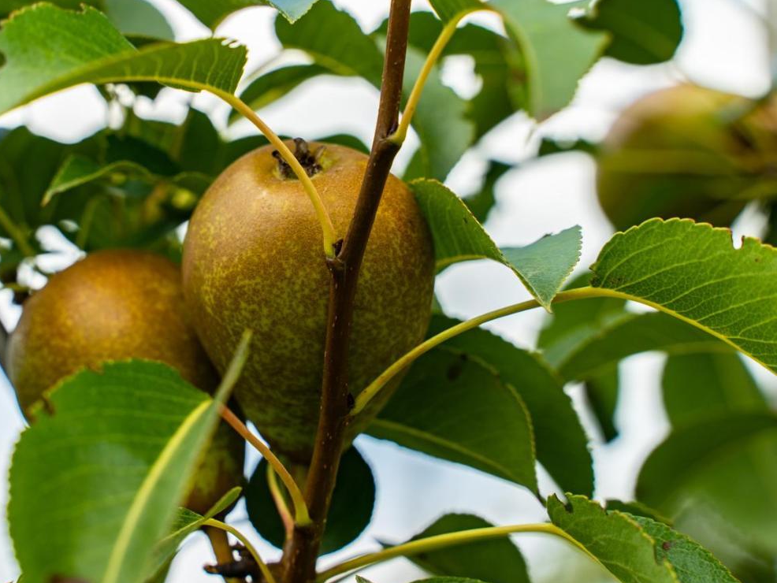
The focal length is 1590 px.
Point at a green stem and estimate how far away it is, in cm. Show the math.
Location: (460, 330)
Edge pixels: (349, 413), (614, 291)
Apparent span = sqrt((614 - 349)**2 + (413 - 291)**2) = 292 px
True span ~ 7.3 cm
Distance = focal length * true span / apparent span = 1590 * 7.3 / 292 = 39.8 cm
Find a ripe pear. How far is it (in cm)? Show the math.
Location: (291, 286)
Edge pixels: (297, 140), (306, 458)
Apparent span = sqrt((306 - 297)**2 + (458 - 140)**2) = 318 px
True span ~ 8.1 cm
Distance = focal length * true span / apparent span = 1590 * 8.1 / 318 = 40.5 cm
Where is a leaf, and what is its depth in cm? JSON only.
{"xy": [63, 70], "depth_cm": 34.5}
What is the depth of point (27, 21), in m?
0.351
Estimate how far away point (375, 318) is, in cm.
40.4
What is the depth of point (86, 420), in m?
0.342
